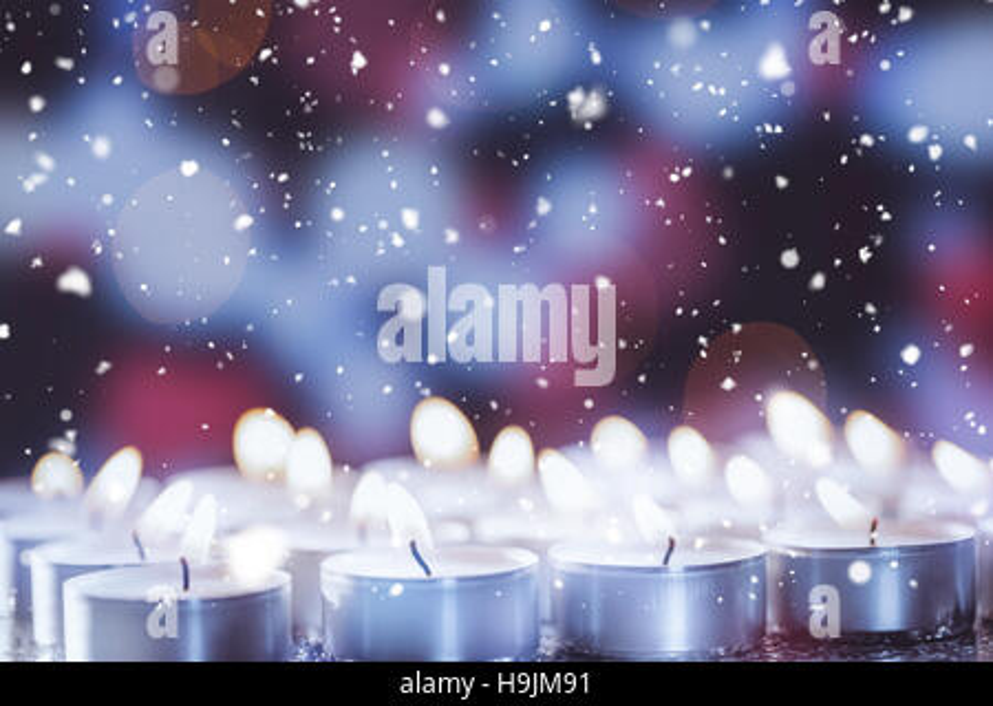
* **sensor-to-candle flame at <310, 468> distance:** 41.0 centimetres
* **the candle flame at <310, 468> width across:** 1.0 centimetres
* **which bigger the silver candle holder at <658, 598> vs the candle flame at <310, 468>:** The silver candle holder
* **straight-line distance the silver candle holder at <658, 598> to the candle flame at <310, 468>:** 10.6 centimetres
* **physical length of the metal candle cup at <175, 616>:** 3.8 centimetres
